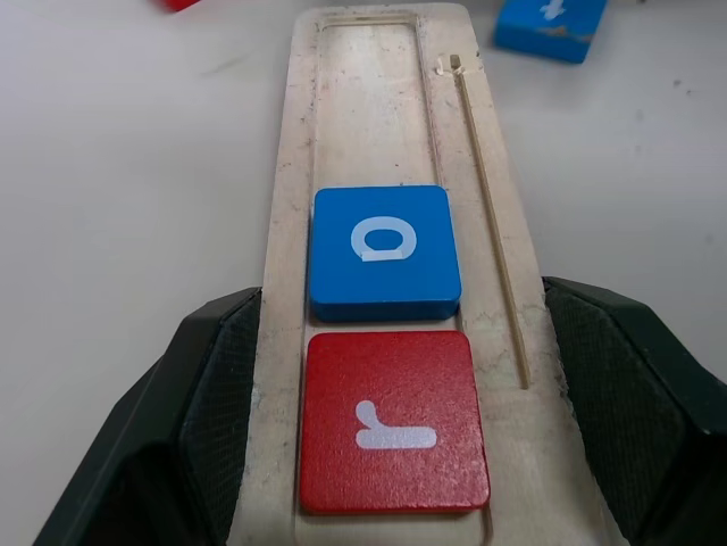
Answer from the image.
Comparing pixel (307,273) and pixel (486,425), the smaller distance from the camera belongs to pixel (486,425).
The distance separating pixel (240,490) and pixel (486,425) is roughly 0.046 metres.
The direct distance between pixel (307,273) and pixel (136,416) works out to 0.051 metres.
